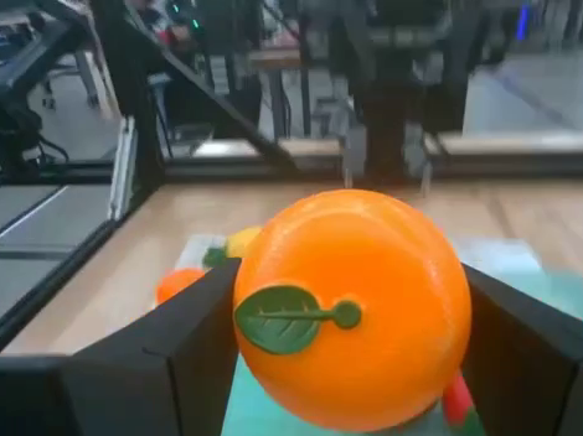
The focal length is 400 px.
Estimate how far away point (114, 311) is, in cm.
38.6
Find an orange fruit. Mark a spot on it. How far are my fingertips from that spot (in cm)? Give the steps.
Where the fingertips would meet: pixel (340, 290), depth ≈ 10.9 cm
Orange fruit: pixel (349, 248), depth ≈ 7.2 cm
Forward = object depth − fingertip depth = 7.2 − 10.9 = -3.7 cm
Right of the fingertips ≈ -0.2 cm
Down from the fingertips ≈ -1.4 cm
Straight-line distance = √(forward² + right² + down²) = √((-3.7)² + (-0.2)² + (-1.4)²) = 4.0 cm
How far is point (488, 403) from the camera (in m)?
0.08
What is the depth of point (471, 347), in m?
0.09
